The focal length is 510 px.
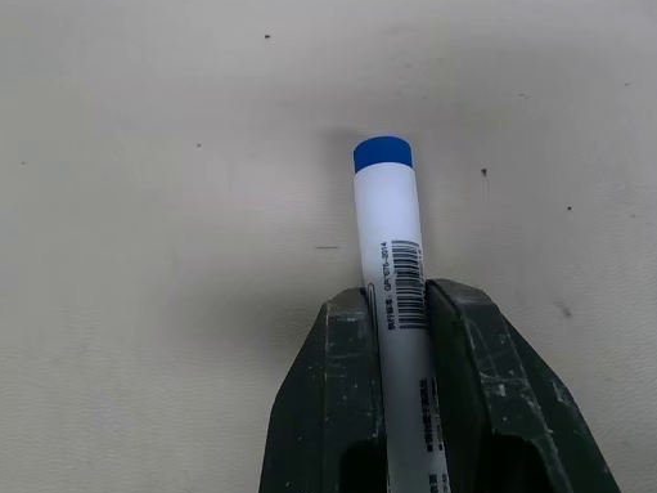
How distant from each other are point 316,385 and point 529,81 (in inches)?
3.97

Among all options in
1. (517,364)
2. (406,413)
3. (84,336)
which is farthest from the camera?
(84,336)

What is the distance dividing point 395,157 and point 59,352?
85mm

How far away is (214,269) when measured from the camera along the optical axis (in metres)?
0.12

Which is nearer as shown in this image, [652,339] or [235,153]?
[652,339]

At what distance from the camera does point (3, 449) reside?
107 millimetres

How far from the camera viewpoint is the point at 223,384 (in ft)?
0.35

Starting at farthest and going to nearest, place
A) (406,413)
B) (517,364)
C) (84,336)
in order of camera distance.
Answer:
1. (84,336)
2. (406,413)
3. (517,364)

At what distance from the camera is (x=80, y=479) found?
103mm

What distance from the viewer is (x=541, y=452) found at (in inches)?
2.35

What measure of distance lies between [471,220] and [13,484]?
0.368 ft

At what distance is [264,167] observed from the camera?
0.13 m

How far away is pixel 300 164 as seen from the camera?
12.5cm

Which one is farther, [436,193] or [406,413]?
[436,193]

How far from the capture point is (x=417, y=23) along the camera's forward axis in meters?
0.14

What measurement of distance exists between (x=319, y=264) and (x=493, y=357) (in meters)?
0.05

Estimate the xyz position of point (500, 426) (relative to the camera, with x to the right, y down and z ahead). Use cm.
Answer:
(2.1, 2.2, 6.2)

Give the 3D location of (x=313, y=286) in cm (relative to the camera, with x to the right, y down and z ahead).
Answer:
(-0.3, 0.9, 11.5)

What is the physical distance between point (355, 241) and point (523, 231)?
39 millimetres

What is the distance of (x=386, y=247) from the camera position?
0.334ft

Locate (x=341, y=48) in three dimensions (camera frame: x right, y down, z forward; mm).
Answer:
(3, -54, 137)

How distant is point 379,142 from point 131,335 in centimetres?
6.9
